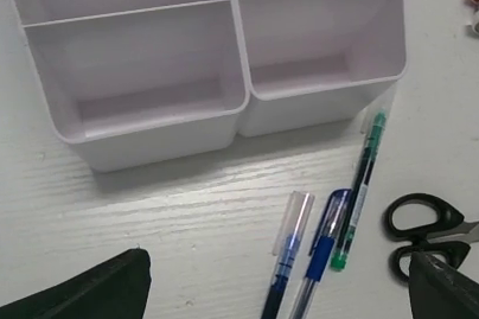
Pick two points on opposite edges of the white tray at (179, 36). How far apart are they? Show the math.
True span ≈ 19.1 cm
Edges: (29, 45), (404, 45)
Span in the image = 404 − 29 = 375 px
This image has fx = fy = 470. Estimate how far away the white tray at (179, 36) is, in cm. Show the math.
Depth = focal length × true span ÷ span in the image = 470 × 19.1 ÷ 375 = 23.9 cm
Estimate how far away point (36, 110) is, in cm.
27.8
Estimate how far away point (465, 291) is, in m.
0.11
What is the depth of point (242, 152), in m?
0.30
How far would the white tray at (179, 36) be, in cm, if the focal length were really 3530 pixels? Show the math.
Depth = focal length × true span ÷ span in the image = 3530 × 19.1 ÷ 375 = 179.8 cm
